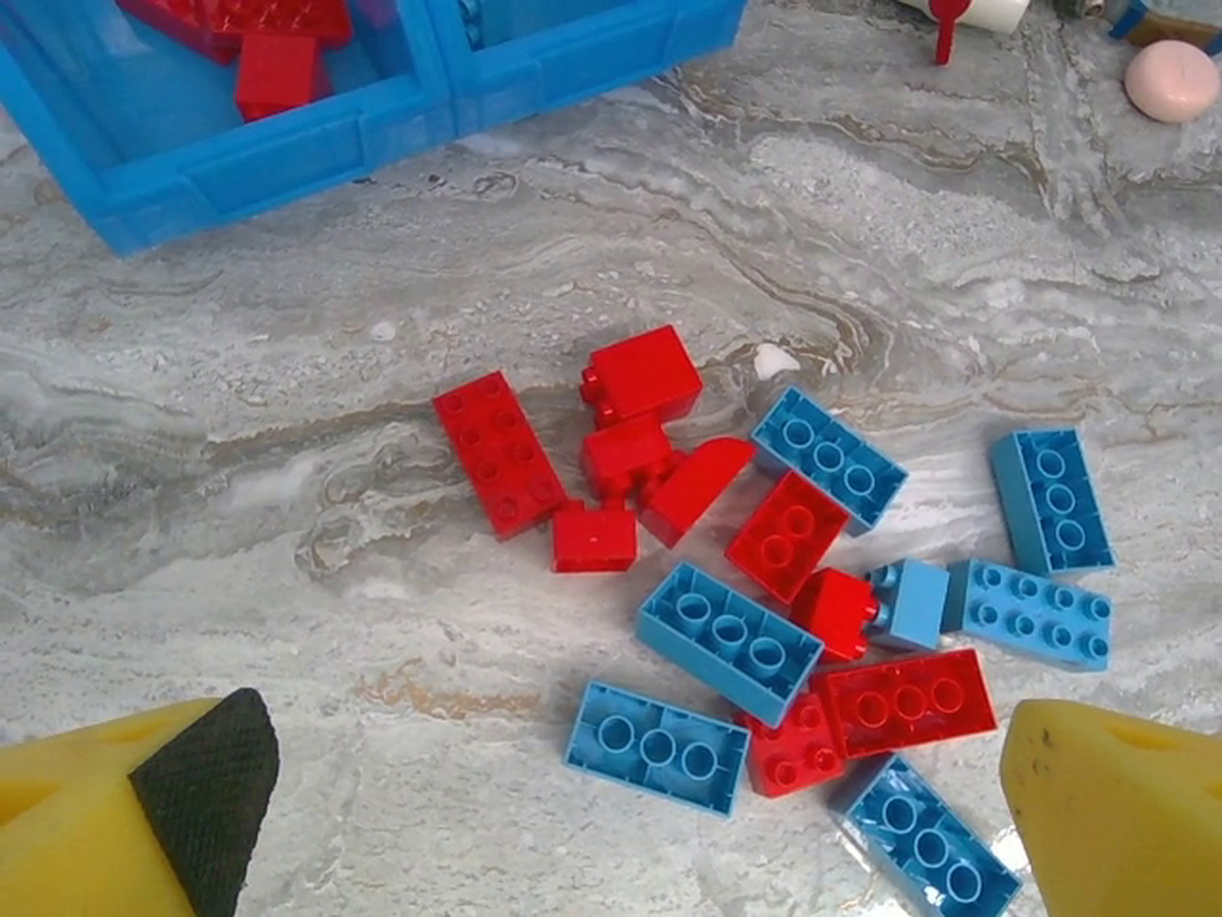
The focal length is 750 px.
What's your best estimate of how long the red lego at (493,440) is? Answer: 65 millimeters.
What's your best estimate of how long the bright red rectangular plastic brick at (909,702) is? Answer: 63 millimeters.
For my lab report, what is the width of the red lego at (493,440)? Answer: 31 millimeters.
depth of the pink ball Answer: 416 millimeters.
